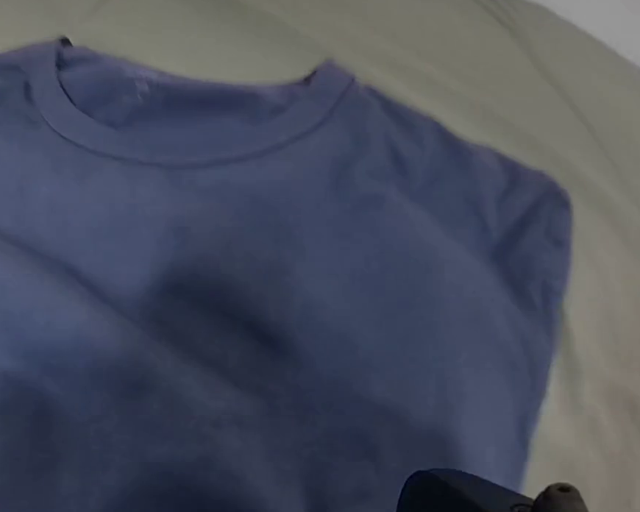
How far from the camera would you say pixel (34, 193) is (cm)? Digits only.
15.3
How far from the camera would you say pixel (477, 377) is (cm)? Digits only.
15.8
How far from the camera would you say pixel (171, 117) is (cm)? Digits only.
20.2
